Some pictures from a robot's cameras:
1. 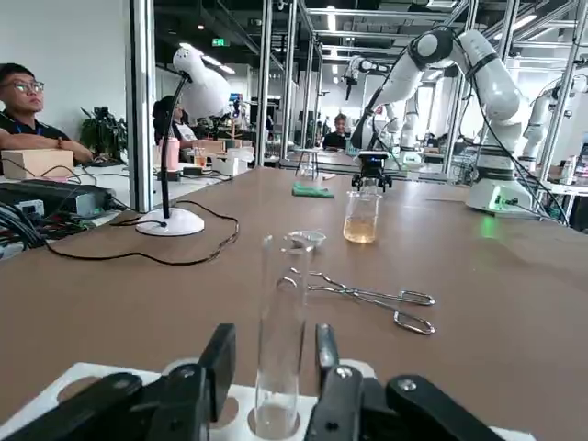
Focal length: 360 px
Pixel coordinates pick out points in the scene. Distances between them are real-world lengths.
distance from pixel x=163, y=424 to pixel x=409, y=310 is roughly 44.0 cm
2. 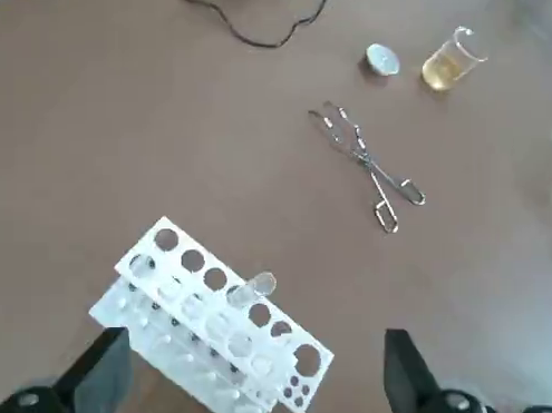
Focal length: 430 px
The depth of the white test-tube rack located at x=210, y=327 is 40.3 cm.
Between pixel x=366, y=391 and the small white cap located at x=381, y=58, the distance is 55.7 cm.
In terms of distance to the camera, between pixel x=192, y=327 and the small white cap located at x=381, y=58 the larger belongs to the small white cap located at x=381, y=58.
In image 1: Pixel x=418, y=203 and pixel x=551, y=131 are 223.5 cm apart.
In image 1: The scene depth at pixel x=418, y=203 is 126.7 cm.
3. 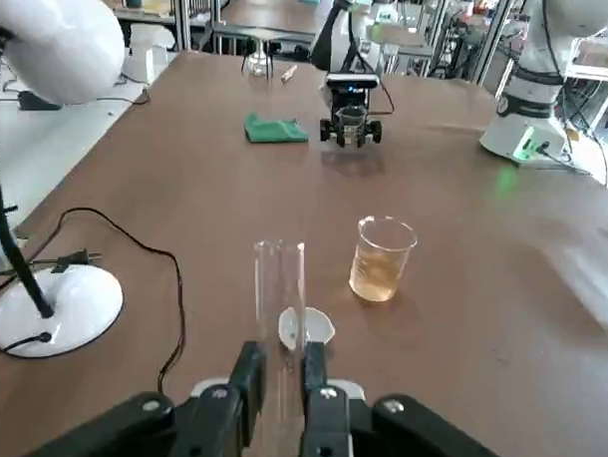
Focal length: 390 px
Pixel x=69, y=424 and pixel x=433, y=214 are 64.1 cm apart.
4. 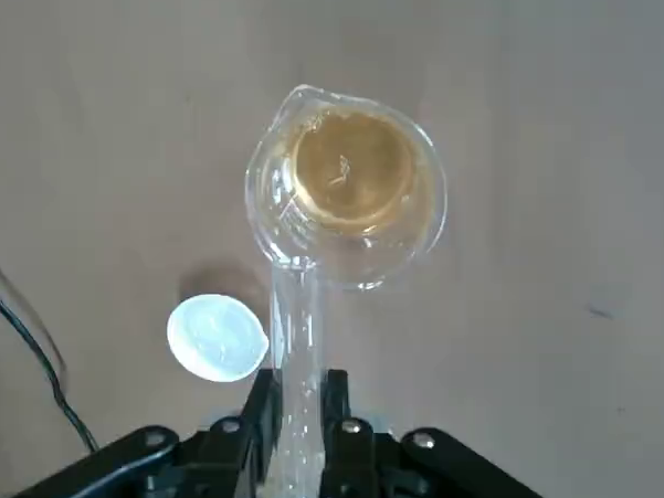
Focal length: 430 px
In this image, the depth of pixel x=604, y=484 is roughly 33.8 cm.
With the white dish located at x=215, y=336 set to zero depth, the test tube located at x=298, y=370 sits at -14.0 cm.
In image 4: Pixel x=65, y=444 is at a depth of 36.3 cm.
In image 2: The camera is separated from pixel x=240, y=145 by 61.2 cm.
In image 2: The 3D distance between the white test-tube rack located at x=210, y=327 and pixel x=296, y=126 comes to 36.4 cm.
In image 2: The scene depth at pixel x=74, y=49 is 57.0 cm.
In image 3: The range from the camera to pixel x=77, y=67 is 36.2 cm.
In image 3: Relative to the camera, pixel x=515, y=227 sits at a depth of 73.6 cm.
